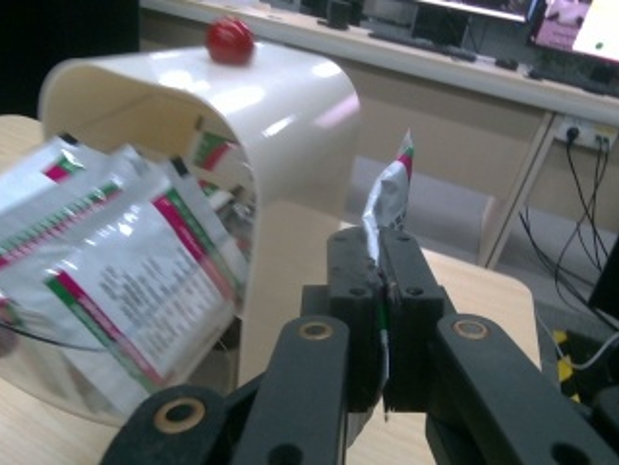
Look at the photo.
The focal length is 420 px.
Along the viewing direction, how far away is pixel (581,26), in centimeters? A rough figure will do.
147 cm.
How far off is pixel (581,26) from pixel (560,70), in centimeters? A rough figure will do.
16 cm.
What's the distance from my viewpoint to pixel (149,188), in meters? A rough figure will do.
0.18 m.
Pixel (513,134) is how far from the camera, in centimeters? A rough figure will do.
139 cm.
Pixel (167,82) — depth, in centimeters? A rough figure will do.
18 cm.
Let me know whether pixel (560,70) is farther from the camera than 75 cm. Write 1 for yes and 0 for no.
1
